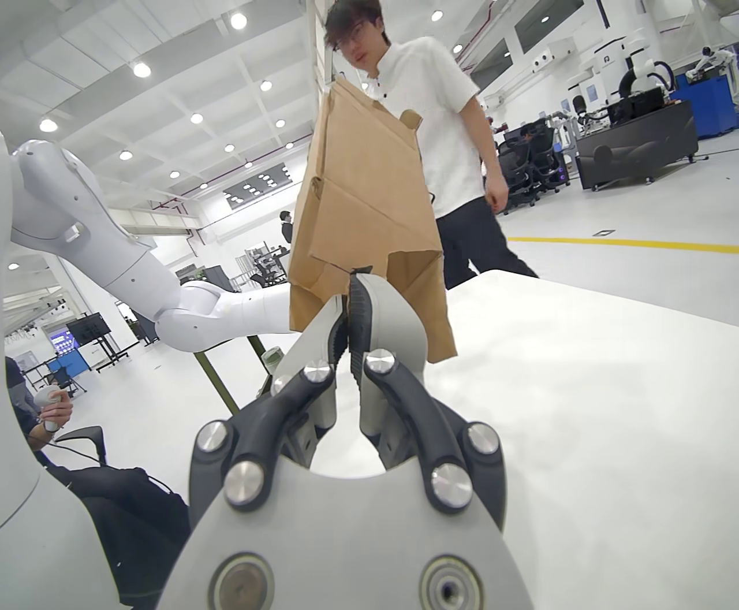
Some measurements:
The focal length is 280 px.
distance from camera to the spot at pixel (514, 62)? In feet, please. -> Around 17.0 feet.
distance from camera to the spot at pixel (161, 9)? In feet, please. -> Around 8.0 feet.
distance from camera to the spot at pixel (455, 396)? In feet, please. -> Around 1.3 feet.
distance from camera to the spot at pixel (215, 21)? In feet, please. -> Around 9.2 feet.
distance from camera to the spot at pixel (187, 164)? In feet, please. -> Around 17.9 feet.
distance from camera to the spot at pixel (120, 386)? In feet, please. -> Around 11.9 feet.
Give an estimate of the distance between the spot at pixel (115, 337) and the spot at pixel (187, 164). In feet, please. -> Close to 11.6 feet.
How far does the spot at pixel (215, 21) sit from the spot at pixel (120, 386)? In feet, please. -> Approximately 14.9 feet.
